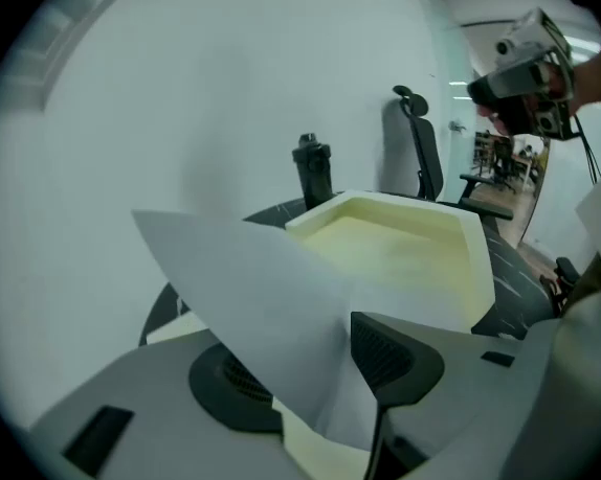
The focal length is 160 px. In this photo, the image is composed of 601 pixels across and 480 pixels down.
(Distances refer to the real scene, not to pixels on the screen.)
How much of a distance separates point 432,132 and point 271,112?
3.452 ft

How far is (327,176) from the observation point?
359mm

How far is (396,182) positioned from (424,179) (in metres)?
0.41

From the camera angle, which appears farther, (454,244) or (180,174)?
(180,174)

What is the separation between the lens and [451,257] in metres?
0.22

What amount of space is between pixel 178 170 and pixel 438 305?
852mm

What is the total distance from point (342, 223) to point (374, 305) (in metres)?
0.23

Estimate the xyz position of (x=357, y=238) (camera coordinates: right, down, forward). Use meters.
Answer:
(0.121, -0.002, 0.323)

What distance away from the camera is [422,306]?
17.4cm

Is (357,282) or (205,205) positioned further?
(205,205)

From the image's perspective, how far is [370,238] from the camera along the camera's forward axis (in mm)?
316

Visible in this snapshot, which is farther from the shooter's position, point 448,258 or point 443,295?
point 448,258

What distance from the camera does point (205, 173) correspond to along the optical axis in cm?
57.2

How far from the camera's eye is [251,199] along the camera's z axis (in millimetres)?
696

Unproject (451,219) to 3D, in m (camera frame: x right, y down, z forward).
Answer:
(0.284, -0.041, 0.223)

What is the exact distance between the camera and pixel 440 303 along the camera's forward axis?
0.550 feet

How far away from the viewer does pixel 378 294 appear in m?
0.21

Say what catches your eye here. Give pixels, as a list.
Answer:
- sheet (263, 311)
